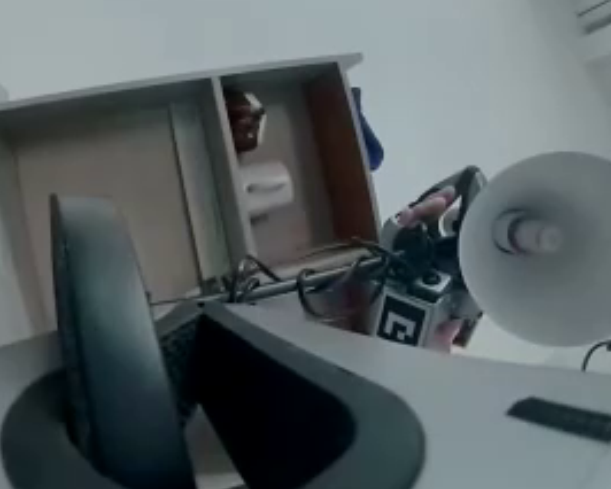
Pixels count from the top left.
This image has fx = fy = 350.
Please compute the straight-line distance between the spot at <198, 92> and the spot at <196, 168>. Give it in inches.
5.1

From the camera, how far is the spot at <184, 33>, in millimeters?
555

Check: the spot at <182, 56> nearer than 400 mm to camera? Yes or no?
no

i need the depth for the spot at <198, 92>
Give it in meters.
0.476

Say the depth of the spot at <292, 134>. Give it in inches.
25.1

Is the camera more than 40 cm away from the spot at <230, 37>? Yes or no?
yes

